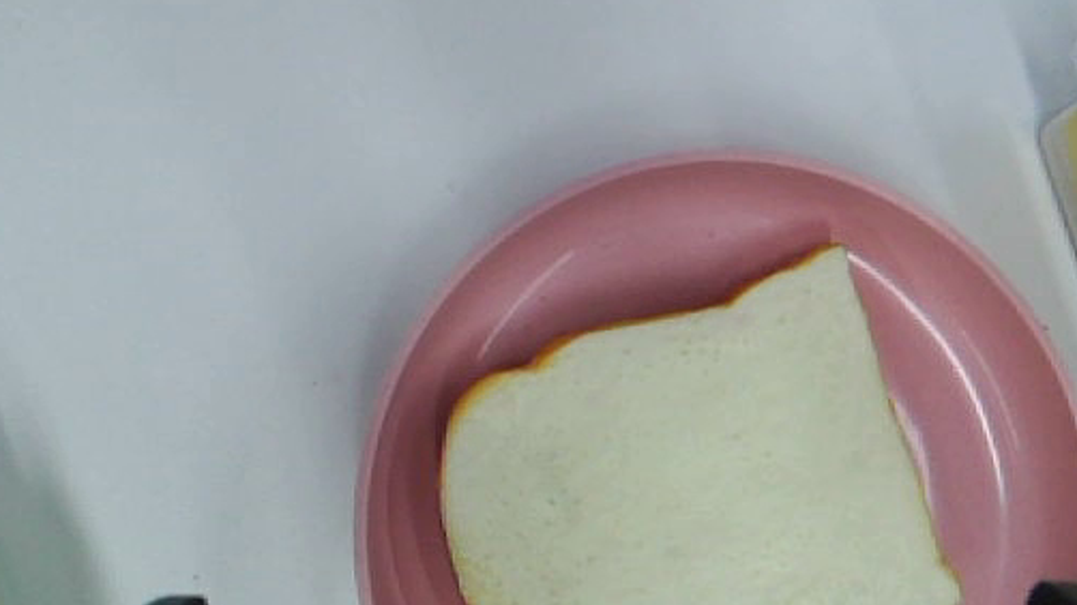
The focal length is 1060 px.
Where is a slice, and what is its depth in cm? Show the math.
Pixel: (681, 498)
Endpoints: (458, 572), (895, 426)
Size in pixels = sqrt((895 - 458)^2 + (572 - 426)^2) = 461 px
Real size ≈ 12.7 cm
Distance = focal length * real size / size in pixels = 1060 * 12.7 / 461 = 29.2 cm
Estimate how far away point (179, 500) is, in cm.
29.7
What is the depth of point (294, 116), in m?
0.305
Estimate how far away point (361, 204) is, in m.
0.307
